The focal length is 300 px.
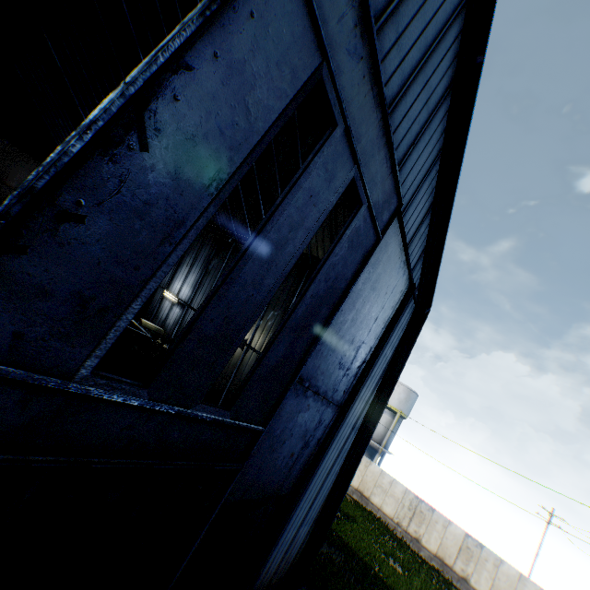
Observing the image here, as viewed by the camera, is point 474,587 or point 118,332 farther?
point 474,587

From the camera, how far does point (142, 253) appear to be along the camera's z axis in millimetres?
2705

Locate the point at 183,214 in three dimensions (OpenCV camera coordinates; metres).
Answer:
(-1.08, -0.79, 2.87)

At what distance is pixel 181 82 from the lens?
2467mm

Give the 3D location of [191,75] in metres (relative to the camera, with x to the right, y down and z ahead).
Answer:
(-0.88, -1.87, 2.51)

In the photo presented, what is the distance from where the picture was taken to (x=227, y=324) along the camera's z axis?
12.5 ft

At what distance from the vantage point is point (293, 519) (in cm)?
873

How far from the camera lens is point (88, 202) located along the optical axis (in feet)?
7.45

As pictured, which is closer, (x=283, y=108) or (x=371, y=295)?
(x=283, y=108)

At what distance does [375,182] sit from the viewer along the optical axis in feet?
17.7

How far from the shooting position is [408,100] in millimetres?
5598

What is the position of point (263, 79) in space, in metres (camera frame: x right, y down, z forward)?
(-0.33, -2.20, 3.02)

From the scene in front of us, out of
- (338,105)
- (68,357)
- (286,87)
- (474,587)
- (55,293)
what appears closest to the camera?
(55,293)

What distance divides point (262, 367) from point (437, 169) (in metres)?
7.02

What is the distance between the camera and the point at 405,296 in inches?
367

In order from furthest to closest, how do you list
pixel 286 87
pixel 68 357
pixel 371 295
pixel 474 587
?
pixel 474 587 → pixel 371 295 → pixel 286 87 → pixel 68 357

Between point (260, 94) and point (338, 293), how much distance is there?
361 centimetres

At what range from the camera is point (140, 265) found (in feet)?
8.95

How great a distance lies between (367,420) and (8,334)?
436 inches

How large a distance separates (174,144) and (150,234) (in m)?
0.82

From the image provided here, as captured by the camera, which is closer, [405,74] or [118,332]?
[118,332]

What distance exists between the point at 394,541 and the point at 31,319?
30.1m

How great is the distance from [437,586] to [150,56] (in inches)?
1147
